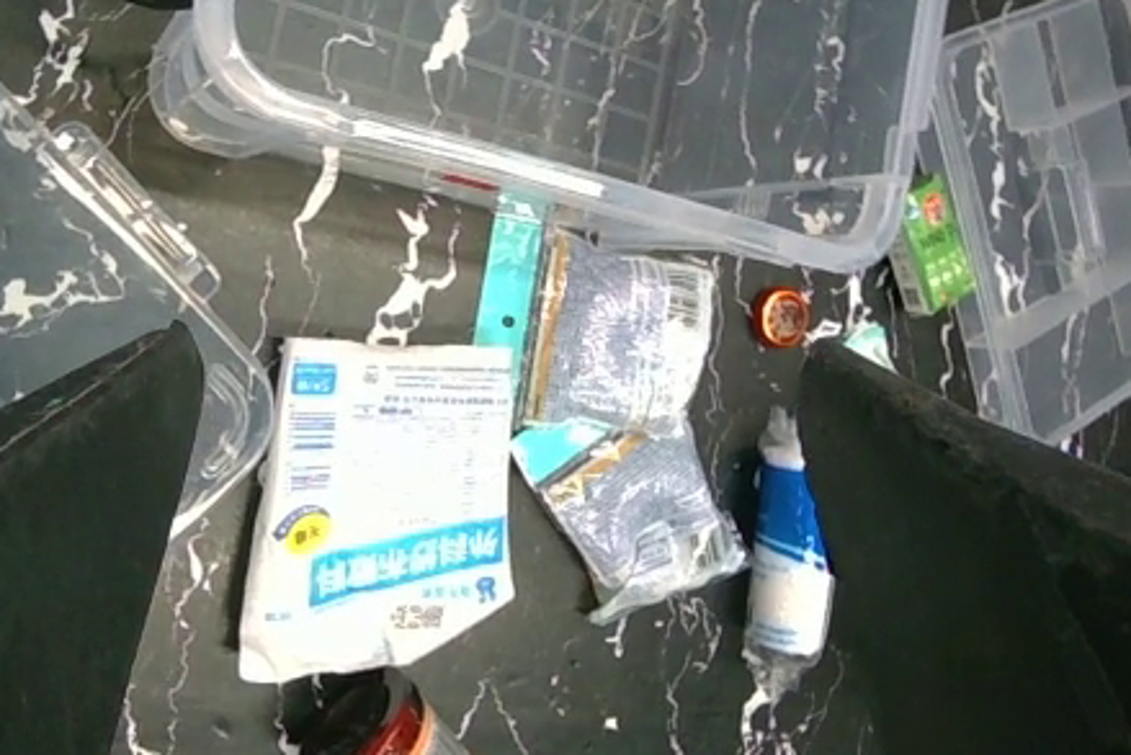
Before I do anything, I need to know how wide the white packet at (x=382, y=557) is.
Probably around 8.8 cm.
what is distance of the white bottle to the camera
It's 40.6 cm away.
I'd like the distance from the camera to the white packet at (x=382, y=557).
Somewhere near 34.4 cm.
